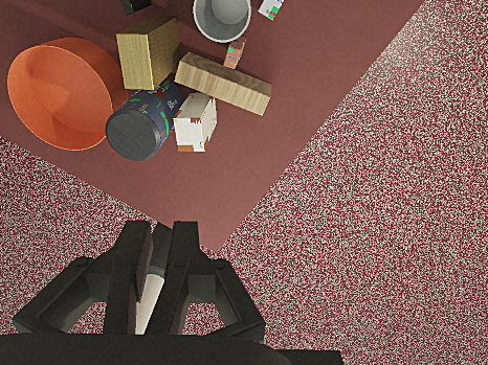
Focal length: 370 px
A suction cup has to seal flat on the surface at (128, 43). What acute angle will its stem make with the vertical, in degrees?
0
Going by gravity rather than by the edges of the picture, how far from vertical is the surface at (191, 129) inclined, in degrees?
90
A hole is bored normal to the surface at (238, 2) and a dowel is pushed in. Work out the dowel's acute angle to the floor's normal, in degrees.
0
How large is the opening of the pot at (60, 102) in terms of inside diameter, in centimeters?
14
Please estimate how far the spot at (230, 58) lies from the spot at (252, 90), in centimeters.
5
